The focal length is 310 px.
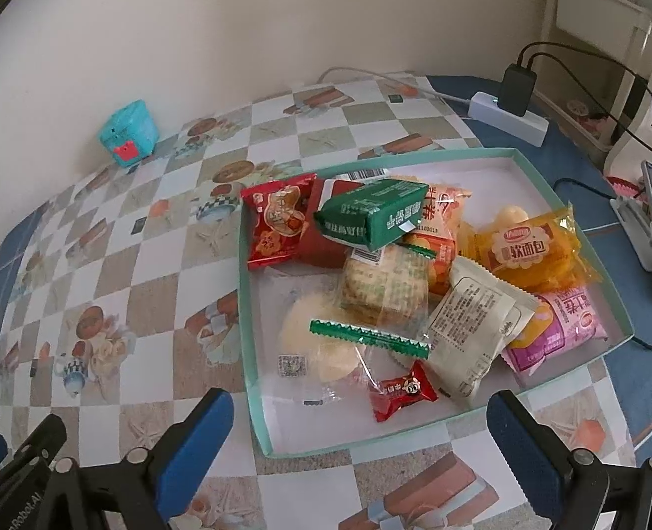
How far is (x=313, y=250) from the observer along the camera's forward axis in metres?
0.216

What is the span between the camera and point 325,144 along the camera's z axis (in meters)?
0.351

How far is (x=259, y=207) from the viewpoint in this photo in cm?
23.8

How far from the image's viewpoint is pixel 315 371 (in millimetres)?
167

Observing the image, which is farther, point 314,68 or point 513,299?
point 314,68

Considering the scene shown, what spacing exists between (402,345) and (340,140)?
0.903 feet

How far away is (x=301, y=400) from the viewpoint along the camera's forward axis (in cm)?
19.1

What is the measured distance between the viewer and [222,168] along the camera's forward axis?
35.8 centimetres

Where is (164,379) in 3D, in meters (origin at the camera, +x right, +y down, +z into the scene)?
(-0.136, 0.089, 0.214)

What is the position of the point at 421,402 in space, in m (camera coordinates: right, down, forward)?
(0.062, 0.090, 0.179)

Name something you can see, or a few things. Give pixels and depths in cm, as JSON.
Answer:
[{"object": "green pack", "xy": [372, 218], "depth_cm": 15.5}, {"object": "small red candy", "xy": [401, 389], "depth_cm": 17.3}, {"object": "orange bread bag", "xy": [524, 255], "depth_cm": 17.0}, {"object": "cream packet", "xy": [477, 329], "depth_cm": 16.5}, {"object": "teal tray", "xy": [248, 347], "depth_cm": 20.1}]

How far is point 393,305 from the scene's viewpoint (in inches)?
6.31

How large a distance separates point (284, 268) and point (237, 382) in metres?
0.099

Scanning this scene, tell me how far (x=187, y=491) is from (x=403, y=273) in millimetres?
152

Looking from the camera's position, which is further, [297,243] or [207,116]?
[207,116]

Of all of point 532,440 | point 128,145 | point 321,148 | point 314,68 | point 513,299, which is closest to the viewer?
point 532,440

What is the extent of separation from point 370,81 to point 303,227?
34.0 centimetres

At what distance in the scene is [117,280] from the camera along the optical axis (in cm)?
28.5
